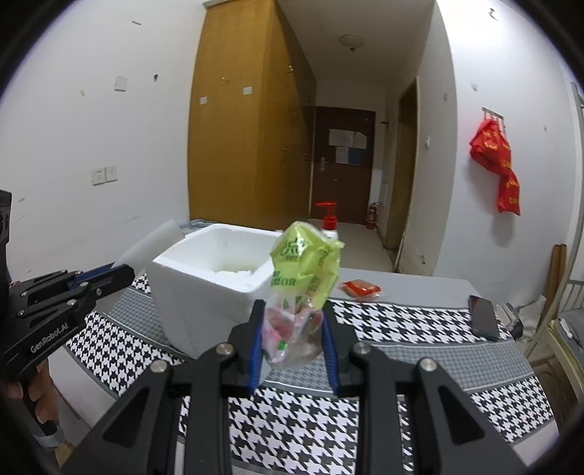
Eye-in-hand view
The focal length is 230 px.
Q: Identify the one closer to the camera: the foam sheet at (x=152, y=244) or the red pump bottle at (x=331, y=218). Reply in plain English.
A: The foam sheet is closest.
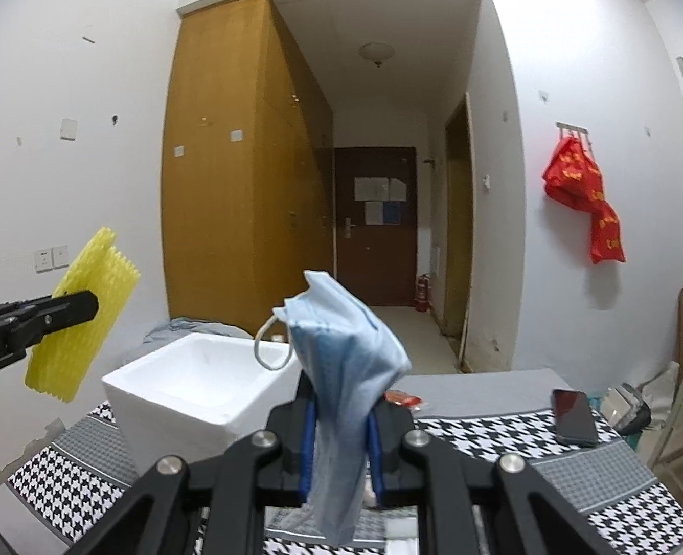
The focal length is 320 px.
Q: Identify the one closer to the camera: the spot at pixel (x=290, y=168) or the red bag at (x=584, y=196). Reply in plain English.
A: The red bag at (x=584, y=196) is closest.
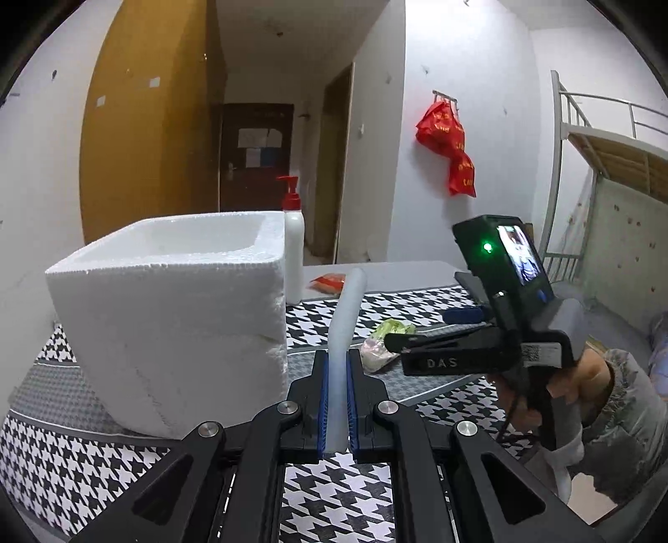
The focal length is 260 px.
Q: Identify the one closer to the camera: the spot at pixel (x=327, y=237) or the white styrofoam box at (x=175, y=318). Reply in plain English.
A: The white styrofoam box at (x=175, y=318) is closest.
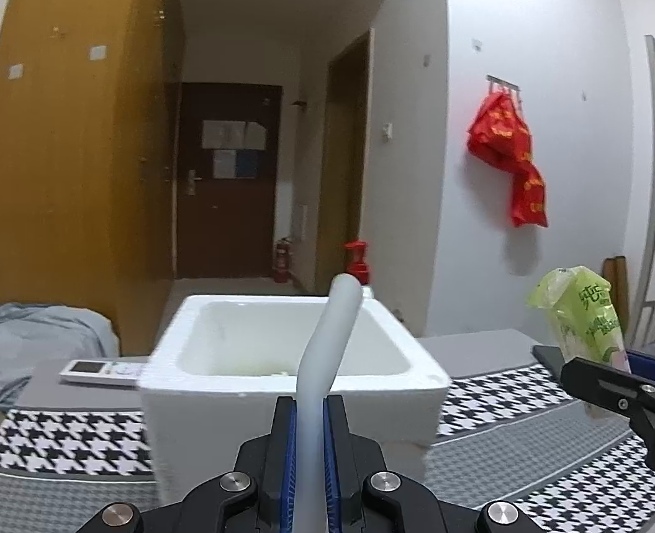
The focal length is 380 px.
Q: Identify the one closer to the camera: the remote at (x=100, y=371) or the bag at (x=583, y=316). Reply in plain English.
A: The bag is closest.
